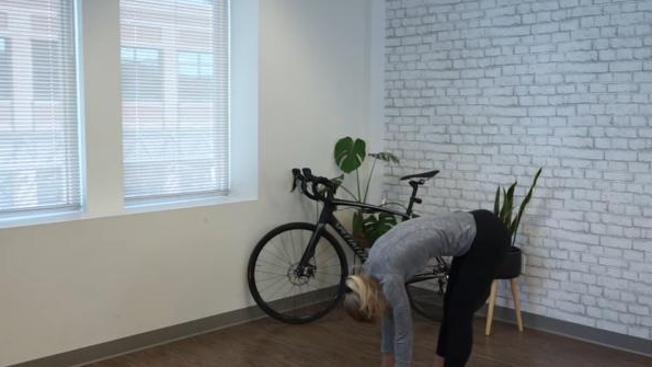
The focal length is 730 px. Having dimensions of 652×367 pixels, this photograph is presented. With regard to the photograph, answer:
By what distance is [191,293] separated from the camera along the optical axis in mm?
4858

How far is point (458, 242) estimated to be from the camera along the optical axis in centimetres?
353

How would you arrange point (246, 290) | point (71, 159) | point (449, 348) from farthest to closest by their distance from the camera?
1. point (246, 290)
2. point (71, 159)
3. point (449, 348)

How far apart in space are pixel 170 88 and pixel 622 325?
134 inches

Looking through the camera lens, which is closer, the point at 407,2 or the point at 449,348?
the point at 449,348

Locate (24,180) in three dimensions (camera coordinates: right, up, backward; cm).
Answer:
(-177, 2, -421)

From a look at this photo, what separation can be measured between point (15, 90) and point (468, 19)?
321 centimetres

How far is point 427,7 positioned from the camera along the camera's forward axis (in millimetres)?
5695

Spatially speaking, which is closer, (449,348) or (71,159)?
(449,348)

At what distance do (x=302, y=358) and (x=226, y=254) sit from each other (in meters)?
0.99

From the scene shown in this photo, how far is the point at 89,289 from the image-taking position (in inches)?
169

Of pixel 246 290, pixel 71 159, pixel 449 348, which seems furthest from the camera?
pixel 246 290

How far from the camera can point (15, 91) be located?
4.14 m

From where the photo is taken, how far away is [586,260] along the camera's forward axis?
4.94 metres

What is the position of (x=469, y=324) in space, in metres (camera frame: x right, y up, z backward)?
(0.71, -0.70, -3.62)

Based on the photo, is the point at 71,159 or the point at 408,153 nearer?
the point at 71,159

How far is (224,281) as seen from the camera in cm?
506

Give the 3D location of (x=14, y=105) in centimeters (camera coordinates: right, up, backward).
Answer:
(-179, 45, -414)

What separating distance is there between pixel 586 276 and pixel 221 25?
10.1 ft

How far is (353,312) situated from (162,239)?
184cm

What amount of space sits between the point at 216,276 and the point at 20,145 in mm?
1573

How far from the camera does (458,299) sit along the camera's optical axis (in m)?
3.59

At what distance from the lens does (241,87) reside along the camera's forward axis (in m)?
5.28
